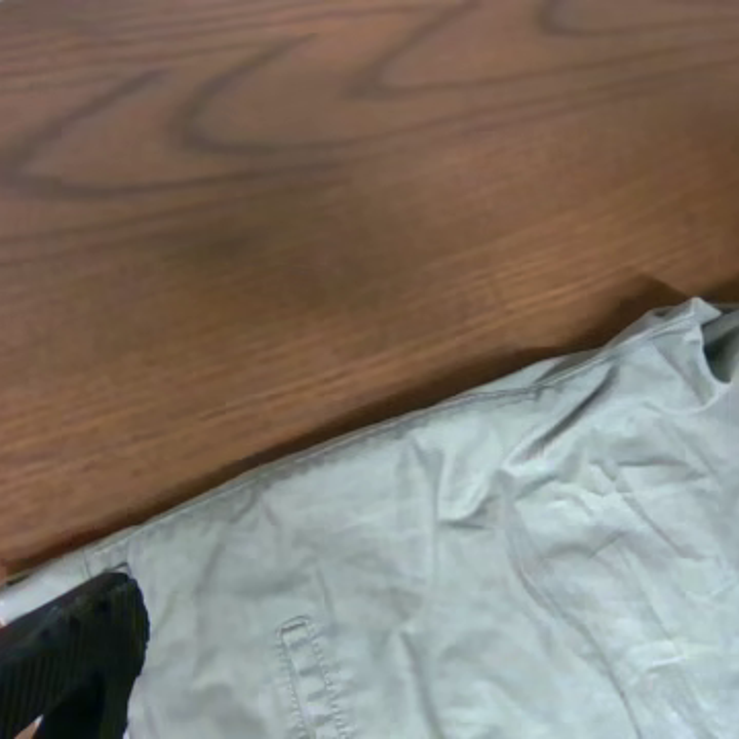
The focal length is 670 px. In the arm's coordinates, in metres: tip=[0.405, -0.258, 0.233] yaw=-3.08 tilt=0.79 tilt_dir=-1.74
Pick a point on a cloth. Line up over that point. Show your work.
Cloth: pixel (489, 573)
Going straight down, the gripper lands at: (346, 590)
Error right in the picture ≈ 0.068 m
Error up in the picture ≈ 0.009 m
Picture right, in the arm's axes = (cos(yaw), sin(yaw)) = (cos(-3.08), sin(-3.08)) = (-0.998, -0.062)
Picture up, in the arm's axes = (-sin(yaw), cos(yaw)) = (0.062, -0.998)
Move = error right * picture right + error up * picture up = 0.068 * (-0.998, -0.062) + 0.009 * (0.062, -0.998) = (-0.067, -0.013) m
Target = tip + move = (0.405, -0.258) + (-0.067, -0.013) = (0.338, -0.271) m
Distance to move = sqrt((-0.067)^2 + (-0.013)^2) = 0.068 m
Lined up already (within 0.02 m)? 0.068 >= 0.02, so no
